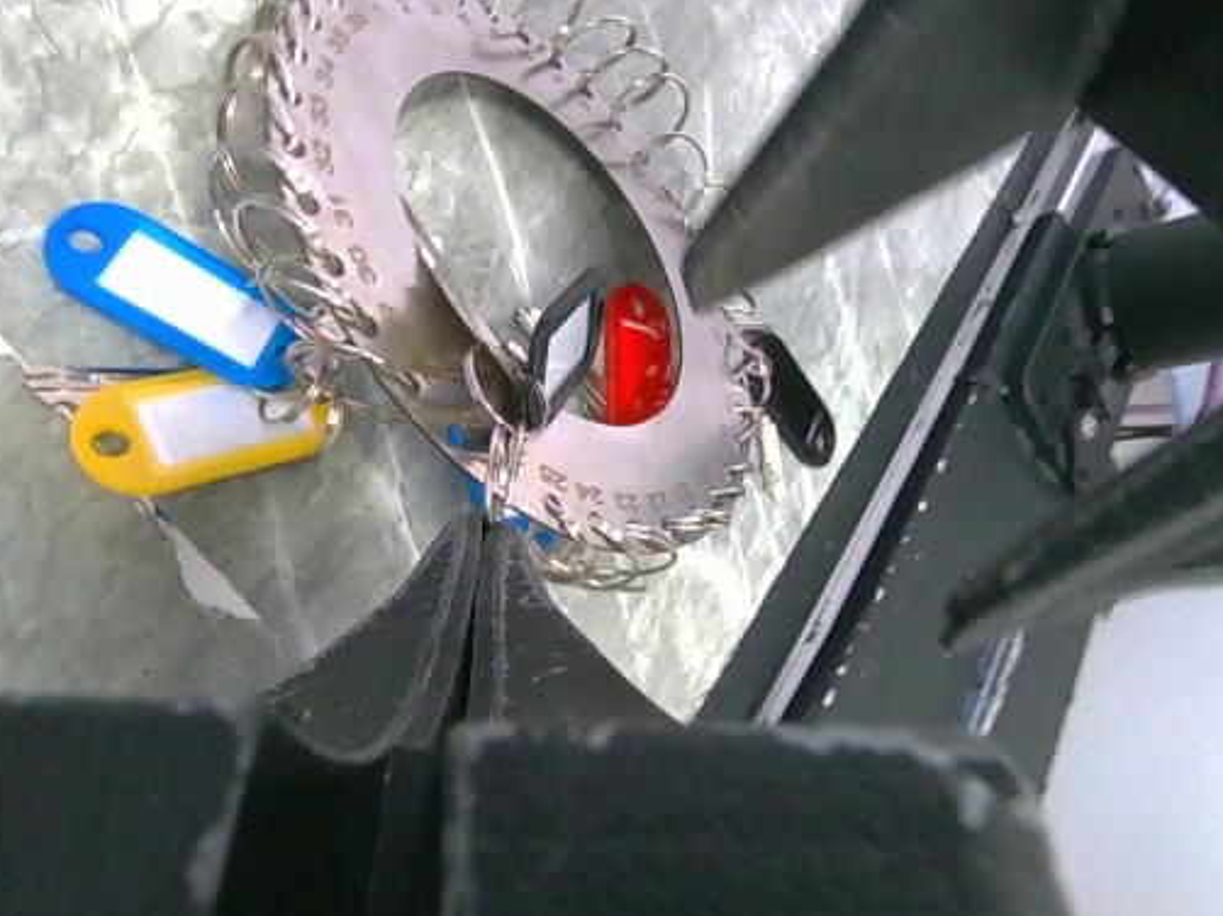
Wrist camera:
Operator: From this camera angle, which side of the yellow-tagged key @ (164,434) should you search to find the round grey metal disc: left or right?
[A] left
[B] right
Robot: B
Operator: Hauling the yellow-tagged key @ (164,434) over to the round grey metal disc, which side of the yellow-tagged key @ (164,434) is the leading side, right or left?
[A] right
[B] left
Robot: A
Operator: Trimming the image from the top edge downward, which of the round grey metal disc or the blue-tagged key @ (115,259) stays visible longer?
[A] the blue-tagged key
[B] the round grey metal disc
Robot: A
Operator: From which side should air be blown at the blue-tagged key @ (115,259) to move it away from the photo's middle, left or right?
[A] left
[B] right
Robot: B
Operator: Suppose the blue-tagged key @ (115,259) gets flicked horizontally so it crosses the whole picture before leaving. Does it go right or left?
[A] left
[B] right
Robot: B
